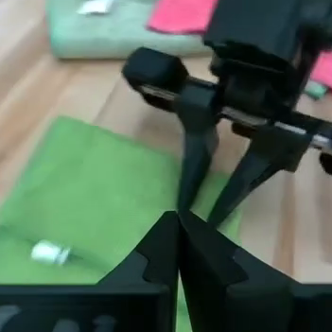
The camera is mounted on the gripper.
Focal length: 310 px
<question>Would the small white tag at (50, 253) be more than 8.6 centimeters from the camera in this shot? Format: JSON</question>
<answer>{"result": true}</answer>
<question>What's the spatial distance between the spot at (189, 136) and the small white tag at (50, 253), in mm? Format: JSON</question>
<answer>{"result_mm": 123}</answer>
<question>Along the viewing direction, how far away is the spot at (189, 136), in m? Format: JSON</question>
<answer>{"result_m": 0.221}</answer>
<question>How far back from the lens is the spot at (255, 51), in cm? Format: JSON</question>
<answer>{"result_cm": 16.5}</answer>
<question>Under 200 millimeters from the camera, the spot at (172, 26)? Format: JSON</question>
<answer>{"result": false}</answer>
